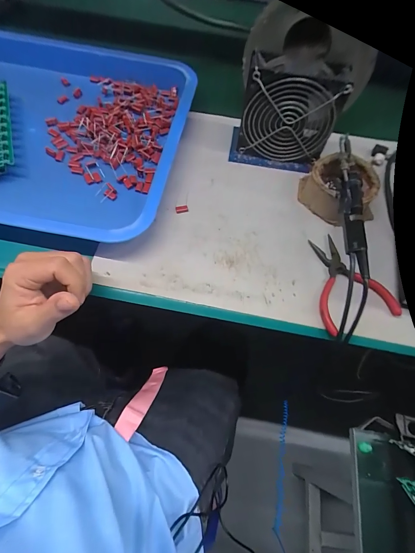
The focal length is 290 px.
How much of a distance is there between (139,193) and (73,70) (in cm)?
26.6

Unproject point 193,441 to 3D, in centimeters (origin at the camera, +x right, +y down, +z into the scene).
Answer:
(-2.2, 24.9, 44.0)

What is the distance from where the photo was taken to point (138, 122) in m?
0.425

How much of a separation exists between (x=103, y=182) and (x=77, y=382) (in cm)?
31.8

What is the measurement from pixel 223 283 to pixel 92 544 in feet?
0.853

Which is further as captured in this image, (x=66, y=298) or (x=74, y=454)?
(x=74, y=454)

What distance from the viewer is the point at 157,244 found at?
1.210 ft

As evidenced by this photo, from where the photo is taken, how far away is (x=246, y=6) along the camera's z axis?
64.7cm

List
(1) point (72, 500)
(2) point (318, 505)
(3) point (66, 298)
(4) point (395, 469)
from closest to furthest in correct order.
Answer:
1. (3) point (66, 298)
2. (1) point (72, 500)
3. (4) point (395, 469)
4. (2) point (318, 505)

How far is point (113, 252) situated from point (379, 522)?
596 millimetres

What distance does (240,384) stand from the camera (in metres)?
0.657

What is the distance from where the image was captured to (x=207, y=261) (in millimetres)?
357

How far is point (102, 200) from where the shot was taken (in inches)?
15.06

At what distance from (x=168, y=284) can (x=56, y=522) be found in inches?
9.16

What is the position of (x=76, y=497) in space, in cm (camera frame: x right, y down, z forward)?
(-12.3, 20.7, 27.3)

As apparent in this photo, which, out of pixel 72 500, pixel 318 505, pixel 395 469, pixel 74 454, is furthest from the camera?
pixel 318 505

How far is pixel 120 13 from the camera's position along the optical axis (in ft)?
1.756

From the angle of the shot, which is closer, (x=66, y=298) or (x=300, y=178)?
(x=66, y=298)

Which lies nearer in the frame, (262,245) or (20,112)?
(262,245)

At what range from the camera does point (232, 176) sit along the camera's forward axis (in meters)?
0.422

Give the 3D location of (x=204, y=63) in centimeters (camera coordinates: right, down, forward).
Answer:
(-0.6, -39.3, 53.7)

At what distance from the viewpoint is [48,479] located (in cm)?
28.2

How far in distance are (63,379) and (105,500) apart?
233 mm
